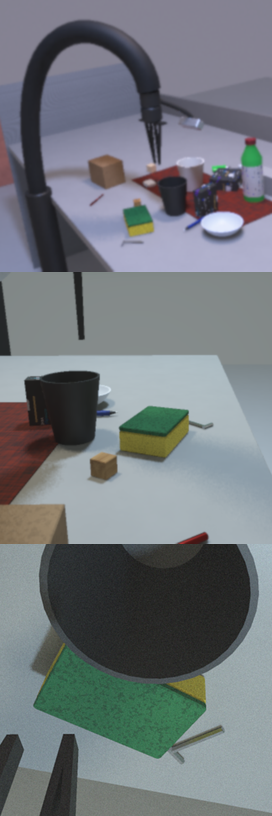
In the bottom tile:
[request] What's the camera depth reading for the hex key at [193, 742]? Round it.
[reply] About 0.33 meters
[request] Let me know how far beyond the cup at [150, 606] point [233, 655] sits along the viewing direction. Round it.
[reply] About 0.07 meters
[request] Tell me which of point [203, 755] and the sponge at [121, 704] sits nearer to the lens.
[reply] The sponge at [121, 704]
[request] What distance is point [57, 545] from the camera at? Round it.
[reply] About 0.14 meters
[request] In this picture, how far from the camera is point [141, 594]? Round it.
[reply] About 0.21 meters
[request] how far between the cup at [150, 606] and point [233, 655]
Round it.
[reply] About 0.09 meters
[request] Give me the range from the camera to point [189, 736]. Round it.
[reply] About 0.33 meters
